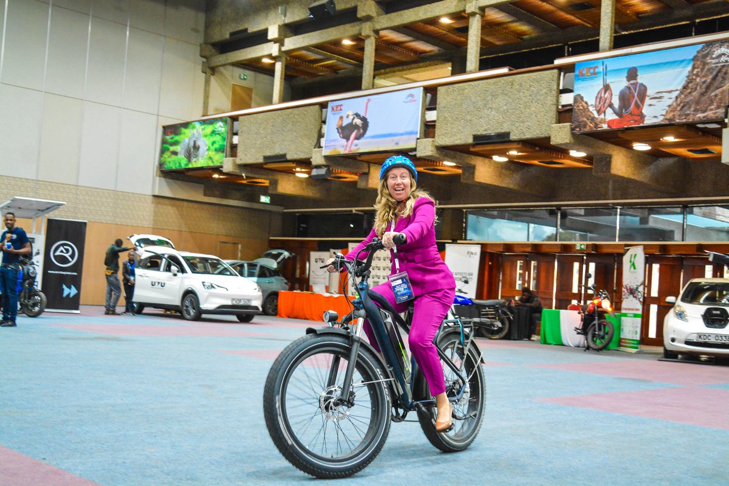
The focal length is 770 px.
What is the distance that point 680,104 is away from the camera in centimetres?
1456

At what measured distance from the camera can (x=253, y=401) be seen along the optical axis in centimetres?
643

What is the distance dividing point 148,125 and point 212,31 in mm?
4292

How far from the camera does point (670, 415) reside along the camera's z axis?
708cm

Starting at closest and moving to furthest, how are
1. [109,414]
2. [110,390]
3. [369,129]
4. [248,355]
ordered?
[109,414], [110,390], [248,355], [369,129]

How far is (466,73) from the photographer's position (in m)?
19.4

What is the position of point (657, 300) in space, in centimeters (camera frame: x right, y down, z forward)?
(765, 150, 2020)

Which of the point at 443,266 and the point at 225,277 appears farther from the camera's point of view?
the point at 225,277

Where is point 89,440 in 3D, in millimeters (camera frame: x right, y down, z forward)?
(-1623, 1164, 4562)

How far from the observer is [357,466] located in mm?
4074

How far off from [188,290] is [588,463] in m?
15.7

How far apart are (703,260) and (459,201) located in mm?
7659

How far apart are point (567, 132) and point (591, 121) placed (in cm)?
59

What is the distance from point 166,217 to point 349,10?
1007 centimetres

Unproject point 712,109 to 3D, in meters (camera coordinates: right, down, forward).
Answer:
(6.39, -2.45, 14.20)

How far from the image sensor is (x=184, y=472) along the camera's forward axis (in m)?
3.88

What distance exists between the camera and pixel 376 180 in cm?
2256

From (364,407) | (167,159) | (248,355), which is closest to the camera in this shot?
(364,407)

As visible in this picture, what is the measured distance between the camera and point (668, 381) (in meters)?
10.5

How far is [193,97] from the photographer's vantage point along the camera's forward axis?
93.4 feet

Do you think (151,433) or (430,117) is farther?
(430,117)

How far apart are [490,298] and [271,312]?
23.0ft
